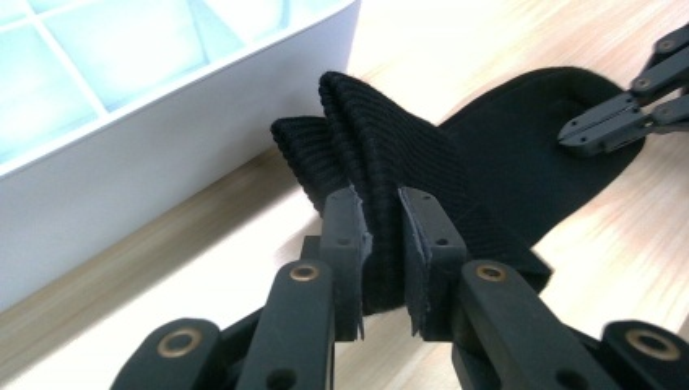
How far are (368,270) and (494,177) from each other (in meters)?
0.141

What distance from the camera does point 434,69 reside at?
23.9 centimetres

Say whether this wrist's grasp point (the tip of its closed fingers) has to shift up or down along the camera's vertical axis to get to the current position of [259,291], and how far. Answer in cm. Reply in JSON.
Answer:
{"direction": "down", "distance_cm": 3.7}

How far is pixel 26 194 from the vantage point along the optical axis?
0.327 ft

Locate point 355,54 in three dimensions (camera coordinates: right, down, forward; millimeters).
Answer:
(7, -93, 233)

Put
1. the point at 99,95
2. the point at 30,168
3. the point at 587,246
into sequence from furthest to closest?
the point at 587,246
the point at 99,95
the point at 30,168

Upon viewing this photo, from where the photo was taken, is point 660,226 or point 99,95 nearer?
point 99,95

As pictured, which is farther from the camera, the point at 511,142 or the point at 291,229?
the point at 511,142

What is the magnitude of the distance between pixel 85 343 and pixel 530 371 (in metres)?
0.168

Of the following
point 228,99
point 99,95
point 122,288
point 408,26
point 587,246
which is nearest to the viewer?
point 228,99

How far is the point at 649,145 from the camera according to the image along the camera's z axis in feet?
0.787

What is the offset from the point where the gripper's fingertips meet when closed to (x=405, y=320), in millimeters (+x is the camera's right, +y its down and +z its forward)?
(19, 52, 54)

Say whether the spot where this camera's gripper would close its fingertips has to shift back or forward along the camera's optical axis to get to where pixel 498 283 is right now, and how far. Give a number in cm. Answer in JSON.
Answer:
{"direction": "back", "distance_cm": 4.7}

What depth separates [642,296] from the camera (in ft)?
0.631

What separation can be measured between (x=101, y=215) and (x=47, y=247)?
0.066 feet

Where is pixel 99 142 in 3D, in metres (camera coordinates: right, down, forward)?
(-0.072, -0.016, 0.102)

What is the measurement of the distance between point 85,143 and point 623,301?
25.2 cm

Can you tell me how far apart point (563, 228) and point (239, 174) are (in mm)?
185

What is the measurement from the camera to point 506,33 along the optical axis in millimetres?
267

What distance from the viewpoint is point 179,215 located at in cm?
17.2

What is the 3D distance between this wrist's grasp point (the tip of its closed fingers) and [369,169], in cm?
2.2

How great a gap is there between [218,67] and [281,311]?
0.086 m

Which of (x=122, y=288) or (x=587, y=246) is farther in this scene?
(x=587, y=246)

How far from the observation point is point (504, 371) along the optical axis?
0.170 feet

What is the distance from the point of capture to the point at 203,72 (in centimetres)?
11.1

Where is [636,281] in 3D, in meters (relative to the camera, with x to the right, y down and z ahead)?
(0.163, 0.048, 0.195)

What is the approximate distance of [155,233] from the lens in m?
0.167
